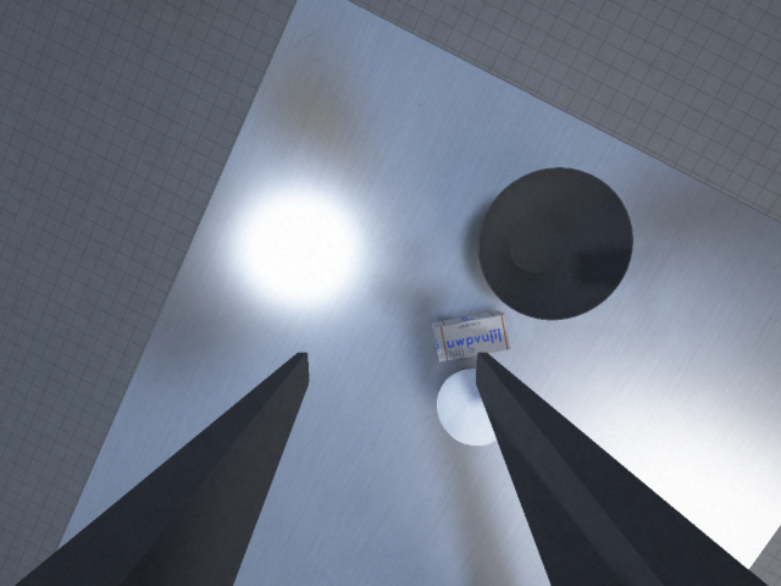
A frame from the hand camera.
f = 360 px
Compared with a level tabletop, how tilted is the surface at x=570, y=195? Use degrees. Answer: Approximately 49°
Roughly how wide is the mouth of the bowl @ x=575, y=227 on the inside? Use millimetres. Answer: Approximately 123 mm
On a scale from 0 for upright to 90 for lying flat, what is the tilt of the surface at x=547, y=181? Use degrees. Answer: Approximately 35°
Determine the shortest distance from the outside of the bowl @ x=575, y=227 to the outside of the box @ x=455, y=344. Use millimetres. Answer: Approximately 17 mm
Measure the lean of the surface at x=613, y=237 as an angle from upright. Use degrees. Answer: Approximately 36°
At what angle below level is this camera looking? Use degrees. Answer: Approximately 83°
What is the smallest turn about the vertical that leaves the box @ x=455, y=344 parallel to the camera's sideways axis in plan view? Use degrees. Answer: Approximately 11°
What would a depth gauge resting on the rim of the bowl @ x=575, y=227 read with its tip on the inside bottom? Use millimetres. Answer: Approximately 45 mm
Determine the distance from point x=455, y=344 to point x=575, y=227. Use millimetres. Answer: Approximately 153 mm
